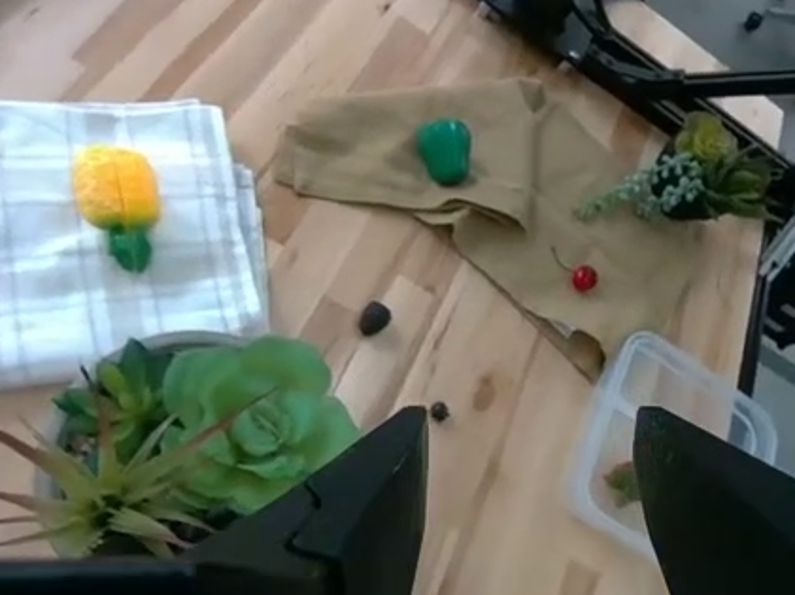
For the white cloth at pixel column 12, row 301 and the potted succulent at pixel column 201, row 424, the object farther from the fingertips of the gripper is the white cloth.
The dark round berry at pixel column 376, row 314, as compared with the potted succulent at pixel column 201, row 424, is found further to the right in the image.
Looking at the image, the potted succulent at pixel column 201, row 424 is positioned relative to the dark round berry at pixel column 376, row 314 in this vertical direction: down.
Pushing the potted succulent at pixel column 201, row 424 to the dark round berry at pixel column 376, row 314 moves it, in depth from the camera, farther
